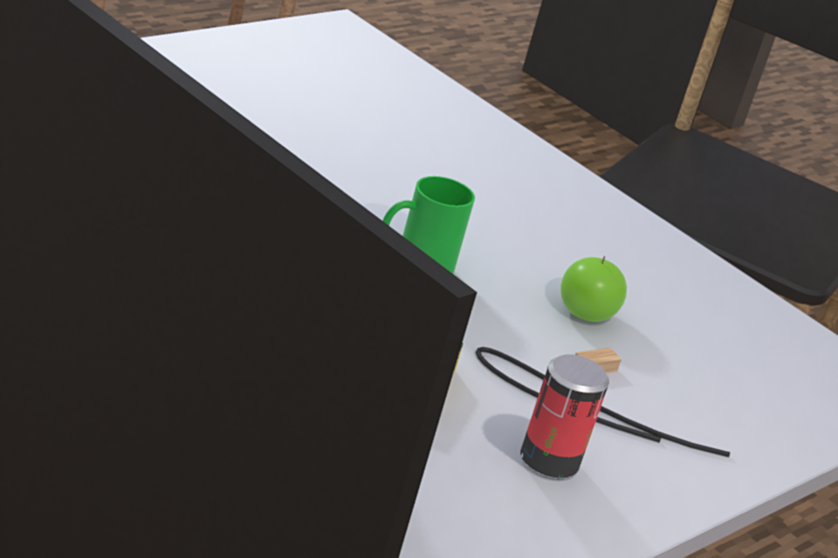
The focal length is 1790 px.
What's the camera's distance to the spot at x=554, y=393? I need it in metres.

1.85

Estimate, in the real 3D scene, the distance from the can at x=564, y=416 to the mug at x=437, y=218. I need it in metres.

0.38

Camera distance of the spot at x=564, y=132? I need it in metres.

4.28

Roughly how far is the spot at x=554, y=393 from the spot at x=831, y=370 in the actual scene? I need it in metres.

0.54

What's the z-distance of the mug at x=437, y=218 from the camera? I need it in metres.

2.14

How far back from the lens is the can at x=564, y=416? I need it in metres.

1.86

